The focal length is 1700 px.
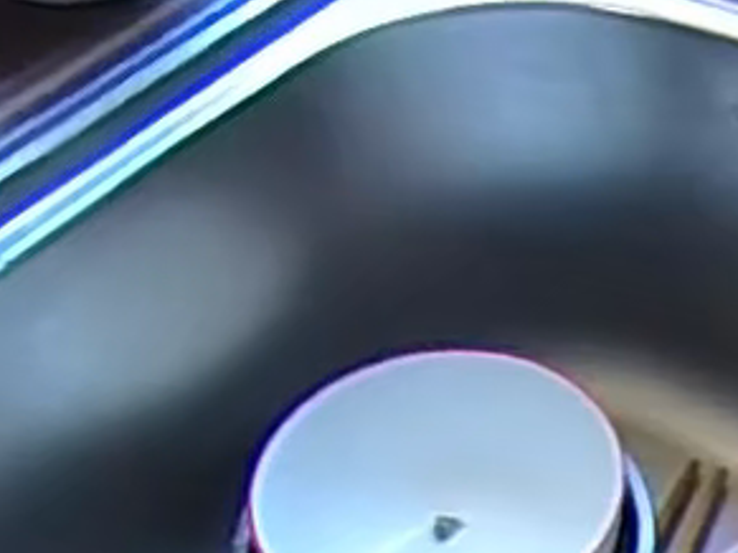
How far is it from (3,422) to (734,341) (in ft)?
0.93

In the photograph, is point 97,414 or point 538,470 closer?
point 97,414

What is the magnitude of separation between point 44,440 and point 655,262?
9.65 inches

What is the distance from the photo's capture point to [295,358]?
2.179 ft

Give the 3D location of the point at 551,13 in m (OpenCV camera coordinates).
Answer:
(0.066, -0.094, 0.604)

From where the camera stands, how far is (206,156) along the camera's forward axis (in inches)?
23.80

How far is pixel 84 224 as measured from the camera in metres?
0.57

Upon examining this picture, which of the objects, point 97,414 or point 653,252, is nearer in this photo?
point 97,414

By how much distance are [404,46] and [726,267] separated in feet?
0.49

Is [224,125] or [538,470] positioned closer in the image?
[224,125]

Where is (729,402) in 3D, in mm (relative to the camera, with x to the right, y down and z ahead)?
(145, 50, 677)

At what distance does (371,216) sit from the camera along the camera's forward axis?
25.84 inches

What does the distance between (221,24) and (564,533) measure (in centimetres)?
23.9

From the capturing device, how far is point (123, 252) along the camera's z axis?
59.0 centimetres

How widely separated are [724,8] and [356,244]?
0.17 meters

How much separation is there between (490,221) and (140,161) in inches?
6.04

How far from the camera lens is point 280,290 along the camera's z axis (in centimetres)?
64.8

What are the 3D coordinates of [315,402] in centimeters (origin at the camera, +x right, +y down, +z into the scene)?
(-1.9, 4.5, 61.4)

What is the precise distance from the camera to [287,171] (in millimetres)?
631

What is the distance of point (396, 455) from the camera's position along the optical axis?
0.64 metres

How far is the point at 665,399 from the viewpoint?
68.5 centimetres
